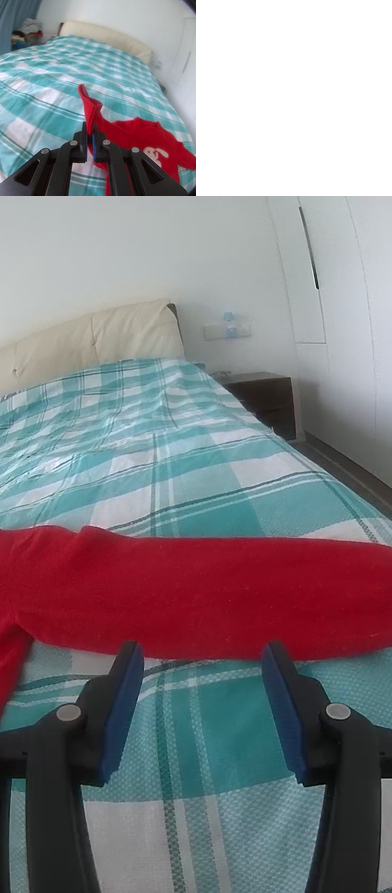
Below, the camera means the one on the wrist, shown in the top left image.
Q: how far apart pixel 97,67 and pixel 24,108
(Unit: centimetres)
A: 66.2
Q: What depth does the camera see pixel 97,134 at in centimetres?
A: 8.7
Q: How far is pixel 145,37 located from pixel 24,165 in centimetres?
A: 191.6
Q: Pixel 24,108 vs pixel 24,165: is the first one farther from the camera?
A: Yes.
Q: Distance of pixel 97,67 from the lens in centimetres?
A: 77.4
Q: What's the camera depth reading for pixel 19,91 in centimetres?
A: 27.3
